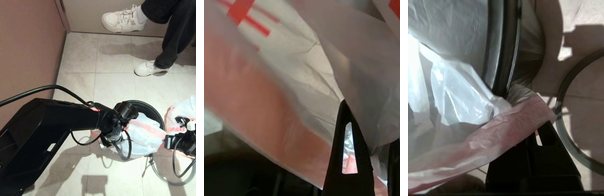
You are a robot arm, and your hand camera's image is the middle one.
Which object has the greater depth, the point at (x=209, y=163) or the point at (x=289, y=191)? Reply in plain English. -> Farther: the point at (x=209, y=163)
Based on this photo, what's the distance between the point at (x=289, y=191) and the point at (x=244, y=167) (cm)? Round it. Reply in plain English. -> ~14 centimeters
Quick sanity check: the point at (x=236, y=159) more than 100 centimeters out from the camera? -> No.
